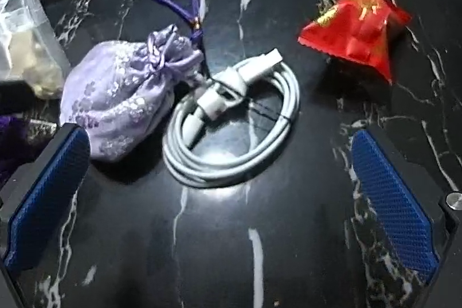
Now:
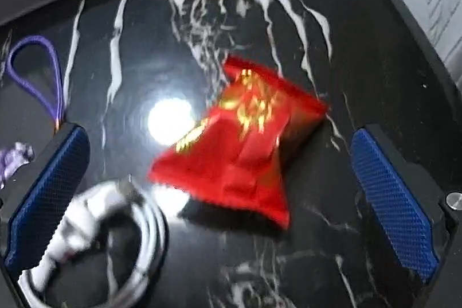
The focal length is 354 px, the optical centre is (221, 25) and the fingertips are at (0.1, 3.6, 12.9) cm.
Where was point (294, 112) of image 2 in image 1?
[392, 11]
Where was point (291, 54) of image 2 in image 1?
out of view
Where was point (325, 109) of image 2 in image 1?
[407, 20]
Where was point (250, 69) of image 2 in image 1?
out of view
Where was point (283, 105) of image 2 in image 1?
[383, 6]
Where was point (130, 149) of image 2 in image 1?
[266, 39]
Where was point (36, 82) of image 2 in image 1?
out of view
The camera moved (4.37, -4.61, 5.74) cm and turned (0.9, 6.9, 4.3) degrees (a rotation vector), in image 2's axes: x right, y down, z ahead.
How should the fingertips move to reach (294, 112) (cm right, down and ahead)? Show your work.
In image 1: (392, 11)
Lens distortion: noticeable, but triangulation still works here
Without the rotation = (392, 11) rotated by (-0.9, -6.9, -4.3) degrees = (341, 7)
Disparity in y = 7 - 112 = -105 px
Pixels from centre = 7 - 25 = -18 px
Depth = (focal length × move down - pixels from centre × move ahead) / disparity = (354 × (-4.61) - (-18) × 5.74) / (-105) = (-1631.94 - (-103.32)) / (-105) = -1528.62 / (-105) = 14.6 cm
Right of the camera = (x - centre x) × depth / focal length = (294 - 221) × 14.6 / 354 = 3.0 cm
Down from the camera = (y - centre y) × depth / focal length = (112 - 25) × 14.6 / 354 = 3.6 cm
Offset = (right, down, depth) - fingertips = (3.0, 3.6, 14.6) - (0.1, 3.6, 12.9) = (2.9, 0.0, 1.7) cm
Between the fingers? no
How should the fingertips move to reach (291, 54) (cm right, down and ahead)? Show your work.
In image 1: out of view, so can't triangulate
Depth by eye ≈ 18.9 cm
Right of the camera = (x - centre x) × depth / focal length = (291 - 221) × 18.9 / 354 = 3.7 cm
Down from the camera = (y - centre y) × depth / focal length = (54 - 25) × 18.9 / 354 = 1.5 cm
Offset = (right, down, depth) - fingertips = (3.7, 1.5, 18.9) - (0.1, 3.6, 12.9) = (3.6, -2.1, 6.0) cm
Between the fingers? no
